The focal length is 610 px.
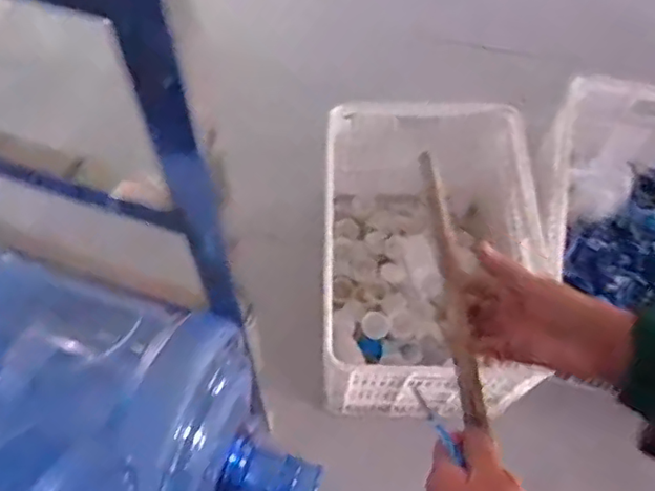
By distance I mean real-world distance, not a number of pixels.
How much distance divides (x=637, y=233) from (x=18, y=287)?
1.232 meters

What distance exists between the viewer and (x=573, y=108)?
4.589 ft

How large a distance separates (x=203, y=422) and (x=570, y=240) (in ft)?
3.167

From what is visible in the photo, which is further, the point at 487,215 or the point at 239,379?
the point at 487,215

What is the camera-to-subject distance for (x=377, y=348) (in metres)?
1.350

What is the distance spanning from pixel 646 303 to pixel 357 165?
0.674m

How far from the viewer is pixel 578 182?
131.7 cm

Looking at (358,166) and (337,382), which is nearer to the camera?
(337,382)

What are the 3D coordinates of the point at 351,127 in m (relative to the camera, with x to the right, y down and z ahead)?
(0.051, -0.258, 1.349)

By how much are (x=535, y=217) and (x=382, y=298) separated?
14.91 inches

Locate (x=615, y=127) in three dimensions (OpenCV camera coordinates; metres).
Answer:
(0.644, -0.265, 1.412)

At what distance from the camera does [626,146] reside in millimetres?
1449

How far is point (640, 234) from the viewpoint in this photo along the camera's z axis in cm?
136.3

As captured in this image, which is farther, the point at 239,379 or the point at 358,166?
the point at 358,166

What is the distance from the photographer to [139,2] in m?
0.290

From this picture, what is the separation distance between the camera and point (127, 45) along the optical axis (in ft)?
1.053

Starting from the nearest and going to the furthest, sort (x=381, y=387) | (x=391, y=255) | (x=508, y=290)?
1. (x=508, y=290)
2. (x=381, y=387)
3. (x=391, y=255)

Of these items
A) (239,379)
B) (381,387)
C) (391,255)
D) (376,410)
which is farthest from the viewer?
(391,255)

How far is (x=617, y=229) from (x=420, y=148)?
0.453m

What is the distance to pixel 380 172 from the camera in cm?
143.6

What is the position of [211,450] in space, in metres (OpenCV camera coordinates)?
(-0.117, 0.206, 0.613)

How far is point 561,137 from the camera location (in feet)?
4.823

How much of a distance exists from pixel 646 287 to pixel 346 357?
2.077 feet
